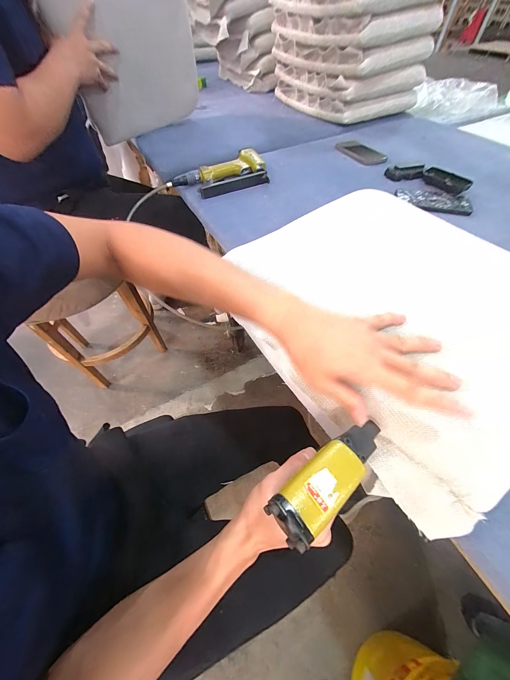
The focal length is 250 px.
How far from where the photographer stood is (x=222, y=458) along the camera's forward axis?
478 millimetres

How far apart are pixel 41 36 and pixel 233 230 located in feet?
2.10

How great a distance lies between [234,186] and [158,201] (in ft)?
0.69

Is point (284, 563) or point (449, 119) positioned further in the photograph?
point (449, 119)

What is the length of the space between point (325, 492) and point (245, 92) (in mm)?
1548

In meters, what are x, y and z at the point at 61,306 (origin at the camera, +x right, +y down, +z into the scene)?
(-0.564, -0.097, 0.737)

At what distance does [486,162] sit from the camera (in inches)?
28.57

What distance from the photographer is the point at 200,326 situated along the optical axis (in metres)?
1.35

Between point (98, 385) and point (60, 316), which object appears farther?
point (98, 385)

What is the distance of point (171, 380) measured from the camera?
1.18 m

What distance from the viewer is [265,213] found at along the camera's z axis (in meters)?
0.59

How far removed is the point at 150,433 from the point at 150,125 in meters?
0.93

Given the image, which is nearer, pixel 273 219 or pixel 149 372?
pixel 273 219

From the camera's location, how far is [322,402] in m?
0.32

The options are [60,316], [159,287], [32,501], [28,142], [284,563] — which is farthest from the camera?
[60,316]

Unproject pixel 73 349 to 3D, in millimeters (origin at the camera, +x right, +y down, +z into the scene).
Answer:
(-677, 37, 941)

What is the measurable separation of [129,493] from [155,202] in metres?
0.67

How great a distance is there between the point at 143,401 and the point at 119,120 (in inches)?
40.46

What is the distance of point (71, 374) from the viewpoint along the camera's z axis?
3.634ft

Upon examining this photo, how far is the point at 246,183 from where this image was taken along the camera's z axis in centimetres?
65.5

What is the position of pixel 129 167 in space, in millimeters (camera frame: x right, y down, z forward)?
(-785, -1082, 1586)

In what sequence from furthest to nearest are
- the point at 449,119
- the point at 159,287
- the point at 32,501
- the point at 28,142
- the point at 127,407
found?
1. the point at 449,119
2. the point at 127,407
3. the point at 28,142
4. the point at 159,287
5. the point at 32,501

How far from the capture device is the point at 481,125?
135.1 cm
